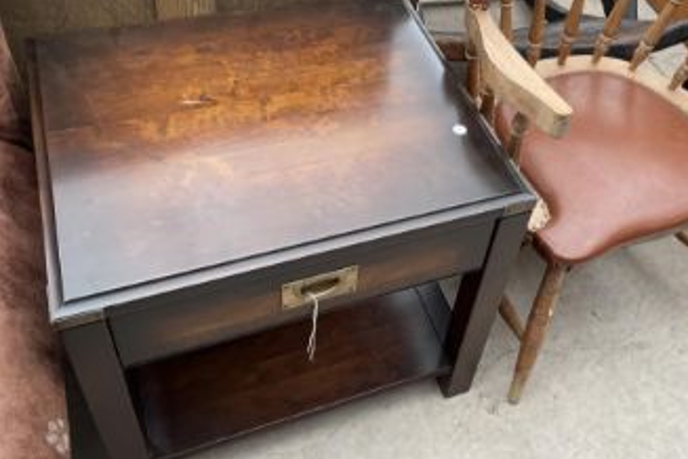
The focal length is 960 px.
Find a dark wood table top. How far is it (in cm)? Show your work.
Location: (247, 140)
Edge pixels: (41, 169), (470, 110)
Span in pixels = √((470 - 41)² + (169 - 110)²) = 433 px
Actual span ≈ 53.4 cm
Distance = focal length · actual span / span in pixels = 960 · 53.4 / 433 = 118.4 cm
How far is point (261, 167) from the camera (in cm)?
115.9
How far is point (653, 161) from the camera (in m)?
1.419
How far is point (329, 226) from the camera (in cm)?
111.3
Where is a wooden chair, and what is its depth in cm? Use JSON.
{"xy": [604, 102], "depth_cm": 152.1}
